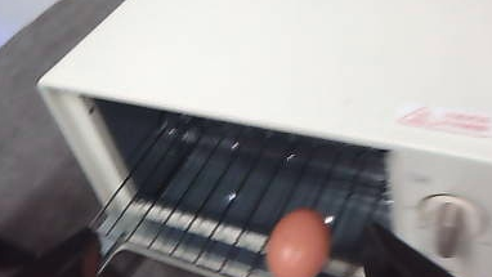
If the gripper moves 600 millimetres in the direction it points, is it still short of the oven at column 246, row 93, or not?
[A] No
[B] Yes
A
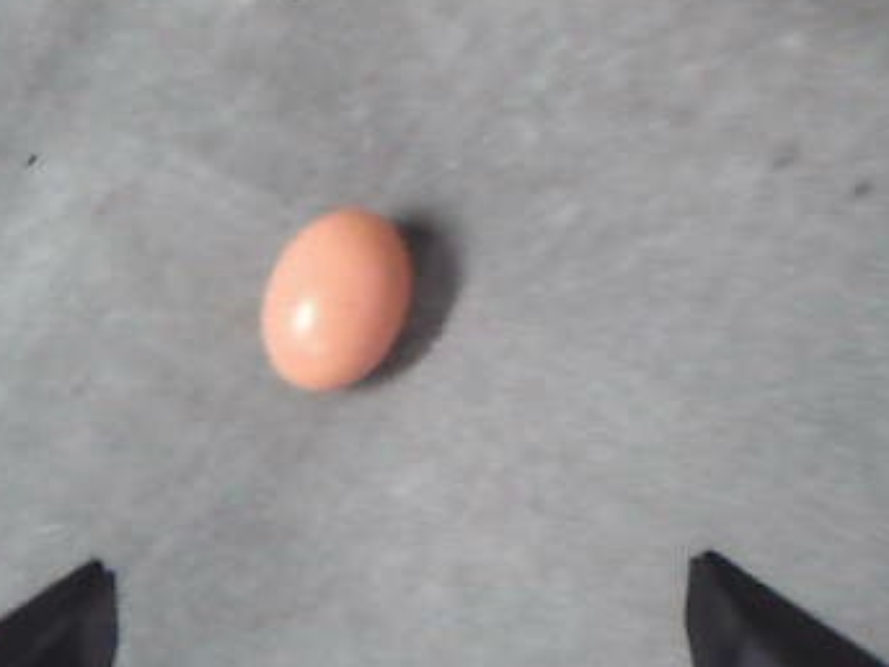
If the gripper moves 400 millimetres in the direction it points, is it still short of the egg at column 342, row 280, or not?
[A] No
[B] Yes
A
